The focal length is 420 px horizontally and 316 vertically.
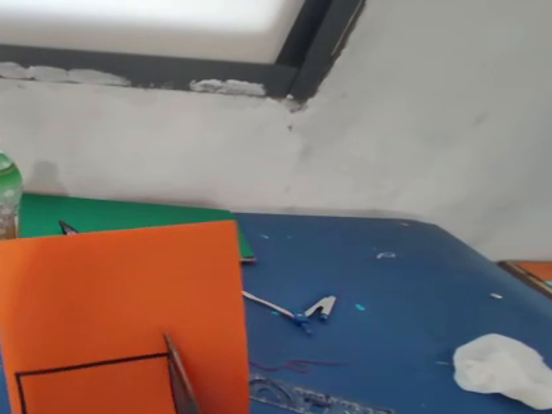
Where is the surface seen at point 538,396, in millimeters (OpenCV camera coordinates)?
(230, 238, 487)

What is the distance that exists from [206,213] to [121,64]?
276mm

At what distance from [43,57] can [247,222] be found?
1.305 feet

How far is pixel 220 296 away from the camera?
17.7 cm

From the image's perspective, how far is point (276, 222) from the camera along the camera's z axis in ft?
2.350

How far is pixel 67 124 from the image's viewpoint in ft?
1.723

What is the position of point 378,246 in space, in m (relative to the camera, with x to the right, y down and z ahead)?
(0.135, 0.080, 0.712)

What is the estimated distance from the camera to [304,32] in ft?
1.992

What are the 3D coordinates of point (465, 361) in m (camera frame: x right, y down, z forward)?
(0.178, 0.206, 0.499)

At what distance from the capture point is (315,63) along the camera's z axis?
0.617 m

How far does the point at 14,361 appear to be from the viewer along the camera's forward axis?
13.5cm

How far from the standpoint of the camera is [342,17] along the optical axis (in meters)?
0.590

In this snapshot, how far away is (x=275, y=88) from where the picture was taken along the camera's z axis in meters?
0.623

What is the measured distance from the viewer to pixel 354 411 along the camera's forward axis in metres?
0.387

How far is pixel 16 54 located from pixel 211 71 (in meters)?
0.231
